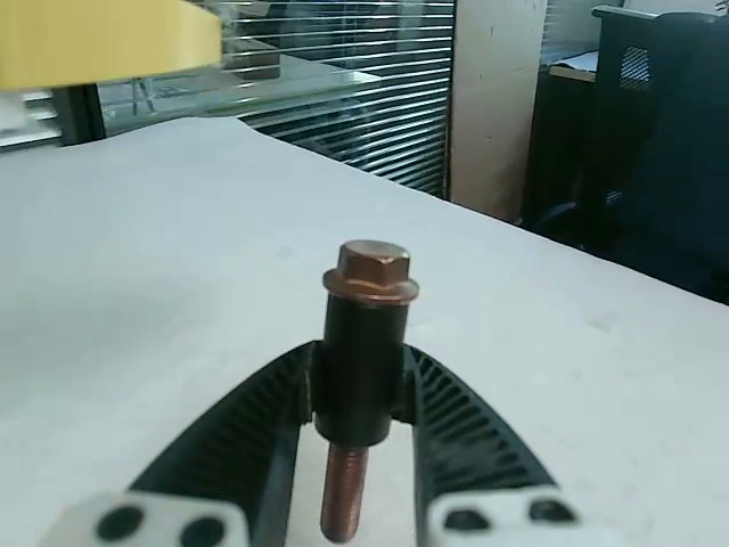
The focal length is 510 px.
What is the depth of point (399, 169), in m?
1.432
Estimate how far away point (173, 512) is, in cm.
7.5
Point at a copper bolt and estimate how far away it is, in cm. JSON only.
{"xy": [345, 464], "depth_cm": 13.2}
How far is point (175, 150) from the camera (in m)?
0.664
